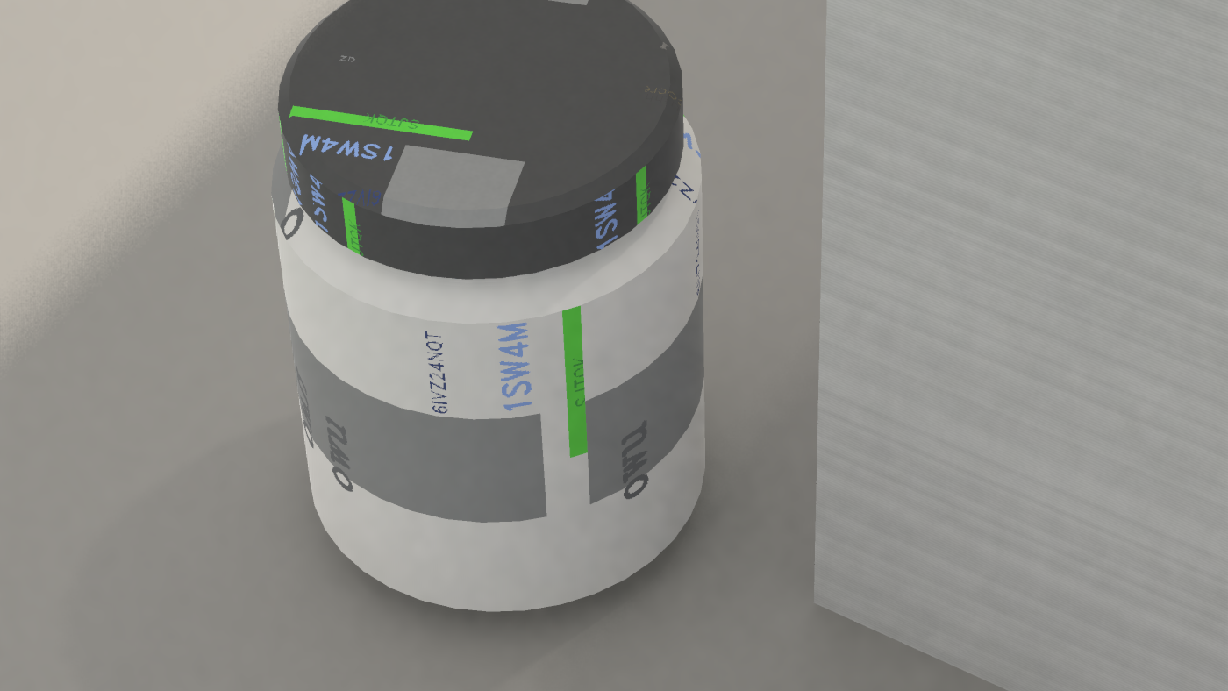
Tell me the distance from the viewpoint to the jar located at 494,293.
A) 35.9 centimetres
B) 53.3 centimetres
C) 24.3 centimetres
B)
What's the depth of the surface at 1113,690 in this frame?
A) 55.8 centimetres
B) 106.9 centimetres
A)
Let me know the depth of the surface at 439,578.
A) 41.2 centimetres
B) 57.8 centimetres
B)
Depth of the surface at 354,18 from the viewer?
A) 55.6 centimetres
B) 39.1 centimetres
A)
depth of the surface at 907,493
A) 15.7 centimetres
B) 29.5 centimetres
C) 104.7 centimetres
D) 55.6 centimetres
D)
